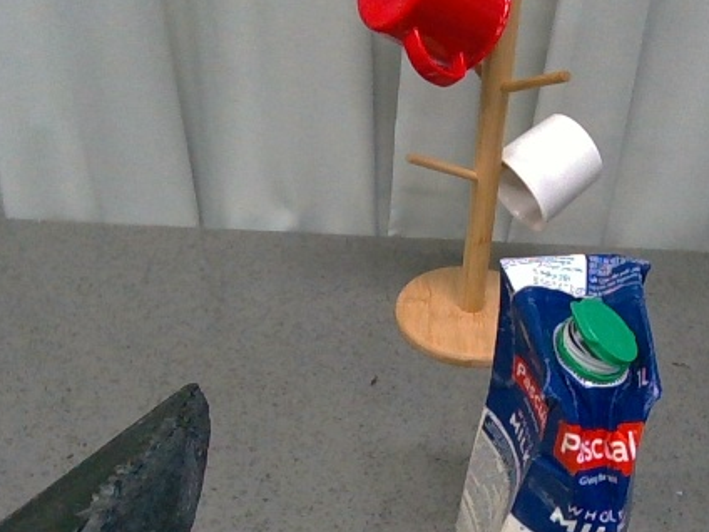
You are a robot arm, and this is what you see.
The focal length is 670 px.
The surface at (336, 144) is less than 40 centimetres from camera, true? (yes/no)
no
Is the surface at (321, 209) set back farther from the camera than the surface at (537, 107)? (yes/no)
yes
Taking depth into account, what's the distance between the surface at (375, 275) and the surface at (537, 107)? Answer in cm. Number only.
21.5
